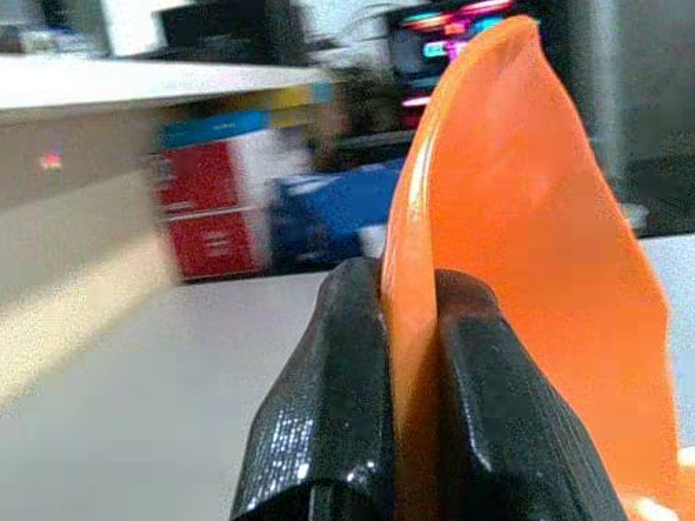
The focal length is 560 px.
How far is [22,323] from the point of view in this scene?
23.93 inches

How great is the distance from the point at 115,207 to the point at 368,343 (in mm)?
792

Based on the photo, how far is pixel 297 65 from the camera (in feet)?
3.42

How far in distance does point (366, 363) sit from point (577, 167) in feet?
0.41

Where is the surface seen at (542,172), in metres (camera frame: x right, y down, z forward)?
(0.057, -0.025, 0.161)

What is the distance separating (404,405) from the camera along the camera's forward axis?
2.73 inches

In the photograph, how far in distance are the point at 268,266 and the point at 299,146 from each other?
11.17 inches

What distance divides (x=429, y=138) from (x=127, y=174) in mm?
802

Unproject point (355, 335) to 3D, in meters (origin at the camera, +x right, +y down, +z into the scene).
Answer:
(0.001, 0.009, 0.068)

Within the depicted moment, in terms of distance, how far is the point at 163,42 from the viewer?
981mm

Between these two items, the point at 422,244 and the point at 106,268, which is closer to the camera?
the point at 422,244

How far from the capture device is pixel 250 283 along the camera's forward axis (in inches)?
32.13

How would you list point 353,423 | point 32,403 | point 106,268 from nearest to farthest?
point 353,423
point 32,403
point 106,268

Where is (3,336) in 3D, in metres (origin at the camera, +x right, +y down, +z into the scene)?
(-0.351, 0.078, 0.580)

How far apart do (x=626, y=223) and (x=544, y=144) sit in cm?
5.2

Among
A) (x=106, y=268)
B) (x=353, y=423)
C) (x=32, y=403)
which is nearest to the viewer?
(x=353, y=423)

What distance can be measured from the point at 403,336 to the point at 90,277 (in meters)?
0.74

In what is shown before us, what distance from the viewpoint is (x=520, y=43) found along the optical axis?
12.1 cm

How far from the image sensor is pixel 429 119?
9.3 centimetres

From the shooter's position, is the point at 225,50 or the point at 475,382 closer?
the point at 475,382

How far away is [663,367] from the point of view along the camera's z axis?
193mm

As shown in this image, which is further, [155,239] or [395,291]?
[155,239]

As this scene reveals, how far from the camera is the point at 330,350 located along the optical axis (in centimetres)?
6.6
